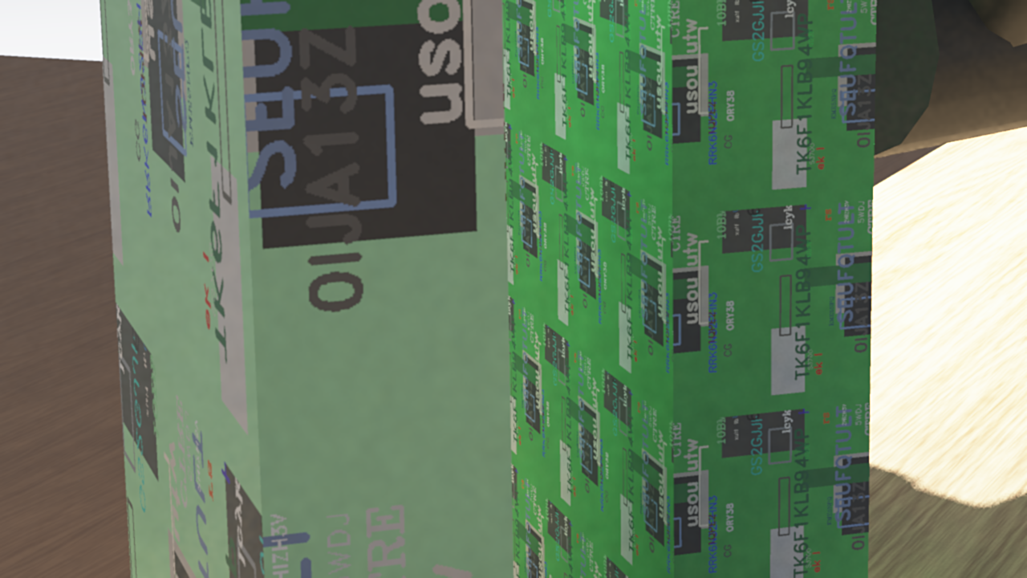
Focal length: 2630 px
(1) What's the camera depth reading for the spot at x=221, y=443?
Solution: Relative to the camera, the spot at x=221, y=443 sits at a depth of 56.7 cm.
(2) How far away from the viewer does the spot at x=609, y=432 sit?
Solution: From where the picture was taken, the spot at x=609, y=432 is about 70.1 cm away.
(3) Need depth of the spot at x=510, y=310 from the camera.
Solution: The spot at x=510, y=310 lies at roughly 78.3 cm from the camera.
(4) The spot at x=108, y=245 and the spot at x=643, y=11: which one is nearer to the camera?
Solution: Weighing the spot at x=108, y=245 against the spot at x=643, y=11 for camera distance, the nearer is the spot at x=643, y=11.
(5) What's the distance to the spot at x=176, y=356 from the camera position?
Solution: From the viewpoint of this photo, the spot at x=176, y=356 is 61.5 cm away.
